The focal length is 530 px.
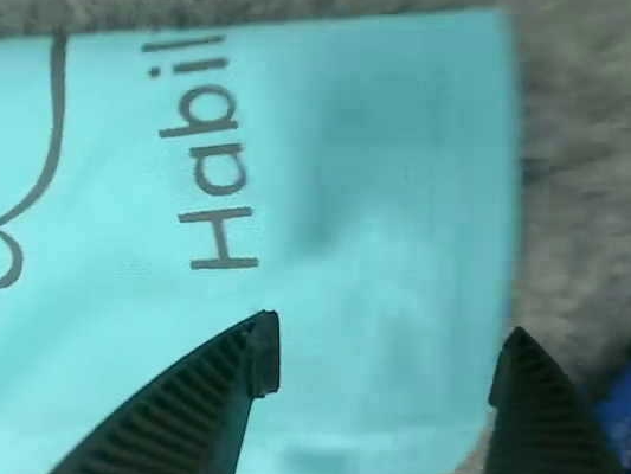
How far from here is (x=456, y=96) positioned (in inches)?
5.09

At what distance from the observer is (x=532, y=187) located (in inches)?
5.75

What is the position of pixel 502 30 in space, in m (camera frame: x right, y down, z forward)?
(0.045, -0.050, 0.129)

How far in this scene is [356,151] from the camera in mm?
134

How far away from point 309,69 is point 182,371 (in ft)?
0.24

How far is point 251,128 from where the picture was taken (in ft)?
0.43

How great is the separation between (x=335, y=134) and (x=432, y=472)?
0.13 meters

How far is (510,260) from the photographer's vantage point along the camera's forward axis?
0.505ft

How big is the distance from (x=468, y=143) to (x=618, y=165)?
4.3 cm

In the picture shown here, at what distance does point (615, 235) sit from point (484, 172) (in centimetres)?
4.7

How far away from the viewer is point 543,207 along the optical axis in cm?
14.9

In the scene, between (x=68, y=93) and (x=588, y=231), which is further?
(x=588, y=231)

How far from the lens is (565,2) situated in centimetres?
12.7

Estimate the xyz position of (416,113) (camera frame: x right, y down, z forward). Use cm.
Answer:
(2.5, -3.0, 13.1)

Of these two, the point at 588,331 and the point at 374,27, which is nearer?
the point at 374,27

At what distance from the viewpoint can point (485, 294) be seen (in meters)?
0.15

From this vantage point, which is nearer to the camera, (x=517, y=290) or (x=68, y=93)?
(x=68, y=93)

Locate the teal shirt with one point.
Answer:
[315, 147]
